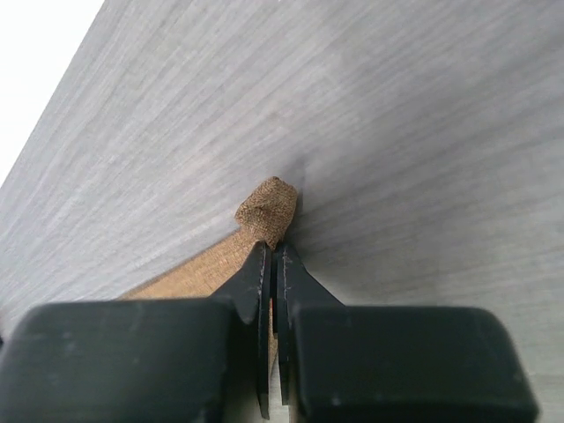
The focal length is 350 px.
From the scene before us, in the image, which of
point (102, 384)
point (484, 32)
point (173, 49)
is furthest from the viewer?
point (173, 49)

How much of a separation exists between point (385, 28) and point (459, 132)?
40mm

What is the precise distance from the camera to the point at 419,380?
30mm

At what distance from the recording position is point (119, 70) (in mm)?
195

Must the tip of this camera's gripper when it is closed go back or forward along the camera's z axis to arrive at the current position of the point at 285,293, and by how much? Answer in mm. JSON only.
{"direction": "back", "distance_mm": 60}

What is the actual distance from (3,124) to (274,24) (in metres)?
0.275

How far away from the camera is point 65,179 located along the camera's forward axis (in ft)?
0.877

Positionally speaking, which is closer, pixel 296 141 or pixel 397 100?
pixel 397 100

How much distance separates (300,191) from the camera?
0.140 m

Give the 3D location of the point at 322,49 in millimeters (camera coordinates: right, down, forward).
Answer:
(14, -57, 122)

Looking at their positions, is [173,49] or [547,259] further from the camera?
[173,49]

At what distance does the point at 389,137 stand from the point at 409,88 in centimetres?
1.6

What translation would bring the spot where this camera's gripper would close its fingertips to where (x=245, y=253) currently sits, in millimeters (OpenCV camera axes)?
(-14, 1, 8)

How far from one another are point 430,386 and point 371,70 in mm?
105

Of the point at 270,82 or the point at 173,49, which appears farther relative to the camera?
the point at 173,49

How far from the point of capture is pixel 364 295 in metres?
0.132

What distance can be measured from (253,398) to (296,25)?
0.394ft

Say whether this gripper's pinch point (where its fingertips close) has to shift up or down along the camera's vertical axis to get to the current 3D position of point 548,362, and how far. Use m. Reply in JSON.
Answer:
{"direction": "down", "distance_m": 0.027}

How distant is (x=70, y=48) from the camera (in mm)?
221

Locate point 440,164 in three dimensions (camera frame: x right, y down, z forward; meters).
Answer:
(0.049, -0.015, 0.107)

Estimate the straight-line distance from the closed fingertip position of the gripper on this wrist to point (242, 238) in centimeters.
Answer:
1.8

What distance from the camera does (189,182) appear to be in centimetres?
18.0

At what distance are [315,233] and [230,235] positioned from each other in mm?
47

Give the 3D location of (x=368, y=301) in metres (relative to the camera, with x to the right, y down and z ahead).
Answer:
(0.033, 0.035, 0.132)

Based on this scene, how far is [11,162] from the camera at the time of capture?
0.331m

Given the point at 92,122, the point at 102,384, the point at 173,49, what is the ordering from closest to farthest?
1. the point at 102,384
2. the point at 173,49
3. the point at 92,122

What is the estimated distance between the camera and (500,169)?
0.097 meters
